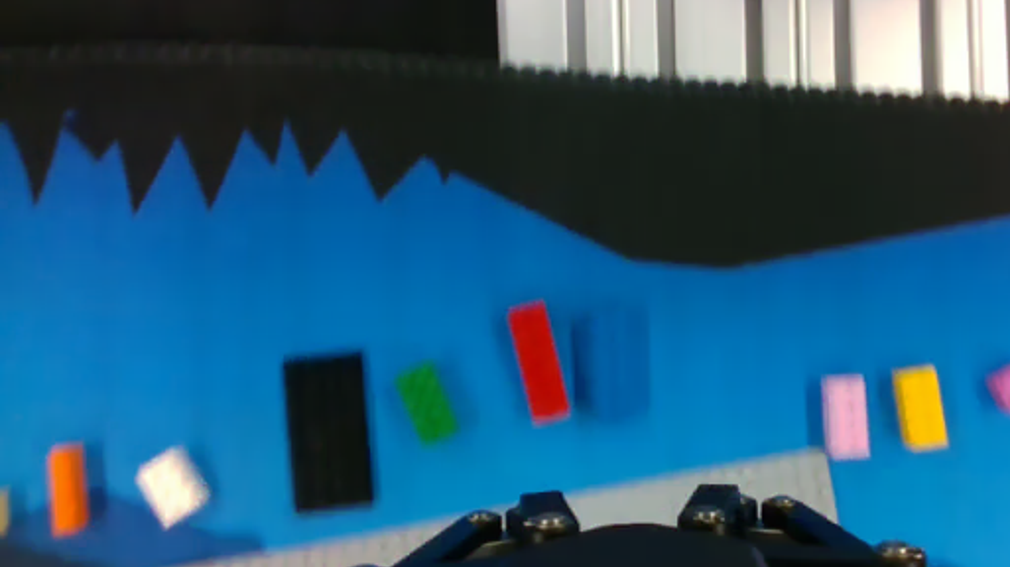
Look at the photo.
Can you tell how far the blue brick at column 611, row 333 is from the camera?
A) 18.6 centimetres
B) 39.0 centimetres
B)

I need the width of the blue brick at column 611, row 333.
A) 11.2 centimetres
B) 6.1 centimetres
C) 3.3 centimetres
C)

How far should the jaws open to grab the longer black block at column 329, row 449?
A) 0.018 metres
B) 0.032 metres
B)

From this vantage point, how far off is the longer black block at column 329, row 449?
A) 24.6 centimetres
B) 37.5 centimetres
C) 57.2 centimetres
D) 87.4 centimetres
B)

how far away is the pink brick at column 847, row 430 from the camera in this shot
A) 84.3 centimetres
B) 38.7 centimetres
B)

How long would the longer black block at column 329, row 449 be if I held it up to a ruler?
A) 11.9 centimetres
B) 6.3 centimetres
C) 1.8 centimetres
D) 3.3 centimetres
B)

